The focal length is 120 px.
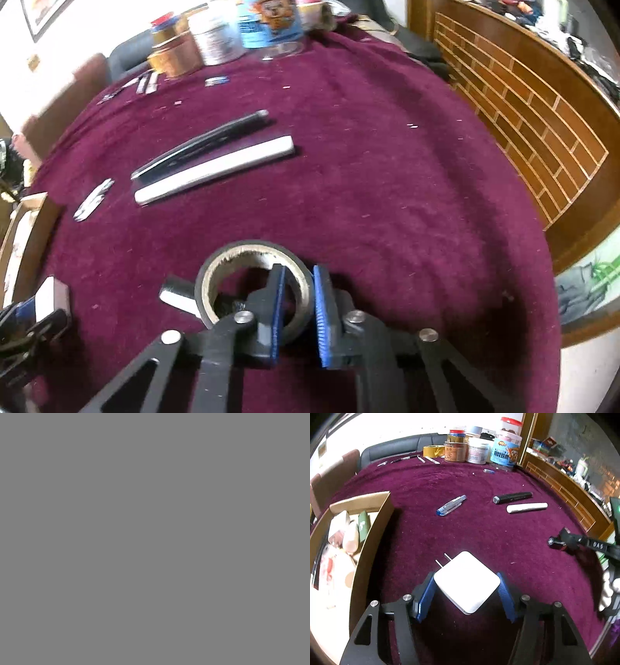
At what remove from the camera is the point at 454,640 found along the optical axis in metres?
0.085

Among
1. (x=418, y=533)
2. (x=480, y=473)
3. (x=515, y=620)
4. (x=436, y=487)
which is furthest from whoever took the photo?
(x=480, y=473)

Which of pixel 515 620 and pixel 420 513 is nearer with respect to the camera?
pixel 515 620

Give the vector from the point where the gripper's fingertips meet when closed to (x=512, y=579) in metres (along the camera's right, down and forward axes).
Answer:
(0.057, 0.008, 0.001)

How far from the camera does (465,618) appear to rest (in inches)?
3.95

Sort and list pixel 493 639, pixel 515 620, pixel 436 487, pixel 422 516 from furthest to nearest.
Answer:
pixel 436 487 > pixel 422 516 > pixel 493 639 > pixel 515 620

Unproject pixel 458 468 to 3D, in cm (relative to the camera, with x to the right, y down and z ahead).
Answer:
(-2.1, -23.6, 31.8)

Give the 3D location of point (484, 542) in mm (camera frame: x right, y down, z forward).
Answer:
(25, -2, 159)

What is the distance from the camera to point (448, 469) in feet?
1.006

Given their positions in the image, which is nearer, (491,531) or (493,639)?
(493,639)

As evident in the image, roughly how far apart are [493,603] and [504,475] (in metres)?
0.383

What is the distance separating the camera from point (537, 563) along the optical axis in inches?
5.92

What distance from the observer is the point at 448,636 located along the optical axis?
0.284 ft

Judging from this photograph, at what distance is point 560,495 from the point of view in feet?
2.185

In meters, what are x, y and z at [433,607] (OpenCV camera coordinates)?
(-0.031, 0.063, 0.102)

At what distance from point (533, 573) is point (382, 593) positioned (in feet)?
0.613

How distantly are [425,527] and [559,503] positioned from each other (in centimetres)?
40.9

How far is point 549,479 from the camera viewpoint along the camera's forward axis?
0.726 metres

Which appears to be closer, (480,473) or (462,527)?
(462,527)

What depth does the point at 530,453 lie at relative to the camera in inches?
33.77

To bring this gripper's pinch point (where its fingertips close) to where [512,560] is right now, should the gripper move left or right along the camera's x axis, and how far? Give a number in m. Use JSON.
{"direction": "right", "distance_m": 0.062}

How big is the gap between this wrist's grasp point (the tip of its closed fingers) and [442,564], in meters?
0.029

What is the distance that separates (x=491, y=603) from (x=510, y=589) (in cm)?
3.8

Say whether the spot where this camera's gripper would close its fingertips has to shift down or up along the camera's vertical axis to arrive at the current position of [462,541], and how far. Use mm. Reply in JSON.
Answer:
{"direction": "up", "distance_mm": 38}

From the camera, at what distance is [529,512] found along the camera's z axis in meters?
0.223

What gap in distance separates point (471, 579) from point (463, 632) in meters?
0.055

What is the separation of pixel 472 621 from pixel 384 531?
0.165 m
